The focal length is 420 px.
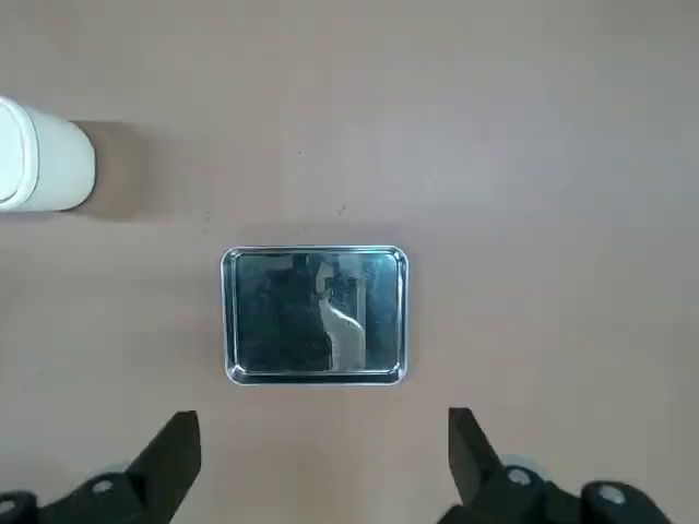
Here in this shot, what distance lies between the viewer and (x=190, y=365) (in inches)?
24.97

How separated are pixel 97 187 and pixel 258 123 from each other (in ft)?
0.821

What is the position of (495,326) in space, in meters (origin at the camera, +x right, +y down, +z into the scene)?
(0.212, 0.093, 0.620)

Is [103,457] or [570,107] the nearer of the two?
[570,107]

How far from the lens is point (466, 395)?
2.077ft

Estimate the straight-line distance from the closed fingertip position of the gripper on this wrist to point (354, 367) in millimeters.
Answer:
481

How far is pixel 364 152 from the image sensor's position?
594 mm

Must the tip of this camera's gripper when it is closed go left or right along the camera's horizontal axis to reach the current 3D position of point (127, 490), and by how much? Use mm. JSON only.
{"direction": "left", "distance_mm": 43}

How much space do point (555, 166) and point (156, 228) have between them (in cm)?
57.6

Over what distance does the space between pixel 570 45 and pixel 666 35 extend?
0.127m

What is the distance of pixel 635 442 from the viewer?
63.7cm

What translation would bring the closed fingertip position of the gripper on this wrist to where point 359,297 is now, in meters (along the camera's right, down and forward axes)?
(0.021, -0.006, 0.457)

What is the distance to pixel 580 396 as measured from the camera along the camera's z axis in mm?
630

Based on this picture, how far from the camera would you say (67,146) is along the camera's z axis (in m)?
0.532

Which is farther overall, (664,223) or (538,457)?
(538,457)

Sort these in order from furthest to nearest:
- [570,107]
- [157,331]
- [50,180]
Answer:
[157,331], [570,107], [50,180]

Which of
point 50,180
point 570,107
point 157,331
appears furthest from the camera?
point 157,331

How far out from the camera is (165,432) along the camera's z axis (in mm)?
122

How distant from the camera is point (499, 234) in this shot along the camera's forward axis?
60.4 centimetres

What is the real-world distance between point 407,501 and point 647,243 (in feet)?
1.722

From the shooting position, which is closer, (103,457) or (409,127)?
(409,127)

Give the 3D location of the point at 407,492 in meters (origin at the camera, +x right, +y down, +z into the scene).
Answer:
(0.088, 0.356, 0.653)

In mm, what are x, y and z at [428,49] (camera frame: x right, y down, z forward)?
(106, -294, 576)

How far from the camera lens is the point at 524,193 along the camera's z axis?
0.597 metres

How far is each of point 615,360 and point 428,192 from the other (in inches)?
14.75

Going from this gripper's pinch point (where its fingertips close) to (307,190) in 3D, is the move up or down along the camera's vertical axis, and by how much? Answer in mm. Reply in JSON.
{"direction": "up", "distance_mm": 159}

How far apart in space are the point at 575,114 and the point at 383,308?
14.99 inches
